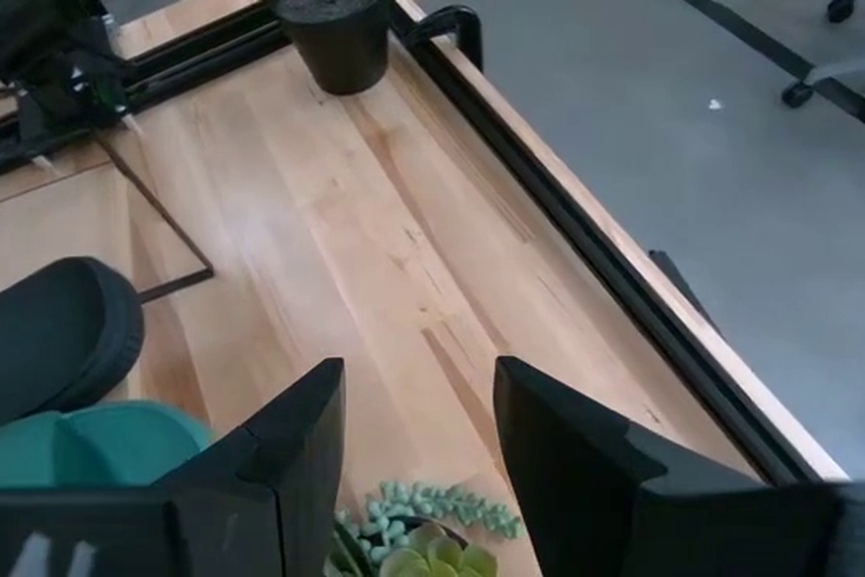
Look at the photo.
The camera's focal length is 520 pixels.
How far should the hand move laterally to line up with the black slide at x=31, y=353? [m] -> From here, 0.178 meters left.
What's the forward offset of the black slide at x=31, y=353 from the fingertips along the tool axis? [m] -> About 0.126 meters, forward only.
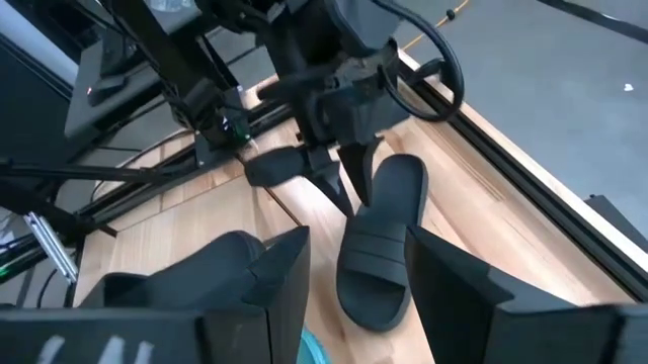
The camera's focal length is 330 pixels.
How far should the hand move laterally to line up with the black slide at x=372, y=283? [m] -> From here, 0.039 meters right.
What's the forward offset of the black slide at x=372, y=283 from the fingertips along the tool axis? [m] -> About 0.228 meters, forward only.
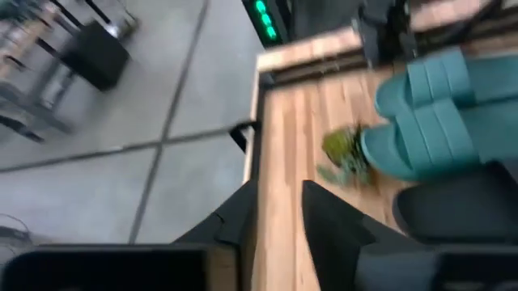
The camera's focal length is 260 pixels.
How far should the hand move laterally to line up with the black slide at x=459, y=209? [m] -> From here, 0.237 meters right.
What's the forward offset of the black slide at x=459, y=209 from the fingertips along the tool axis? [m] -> About 0.182 meters, forward only.
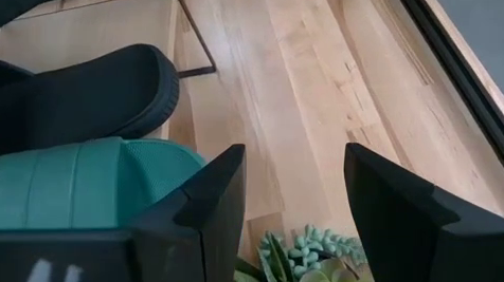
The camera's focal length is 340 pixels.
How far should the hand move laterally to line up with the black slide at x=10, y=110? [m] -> From here, 0.218 meters left.
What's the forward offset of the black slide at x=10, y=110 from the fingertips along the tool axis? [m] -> About 0.157 meters, forward only.
